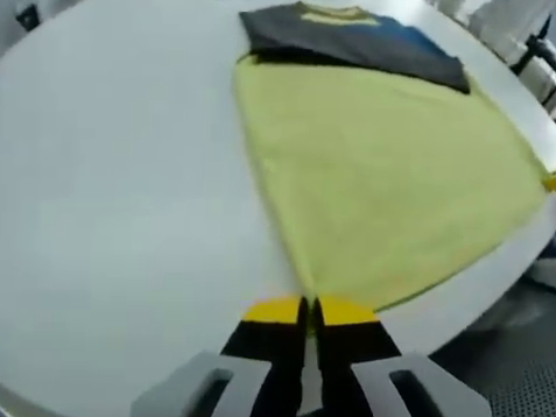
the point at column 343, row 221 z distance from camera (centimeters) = 15.0
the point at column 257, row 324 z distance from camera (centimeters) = 8.8
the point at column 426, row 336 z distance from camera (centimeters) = 11.8
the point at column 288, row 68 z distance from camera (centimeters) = 21.9
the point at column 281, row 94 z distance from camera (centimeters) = 19.9
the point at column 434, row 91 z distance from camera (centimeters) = 23.0
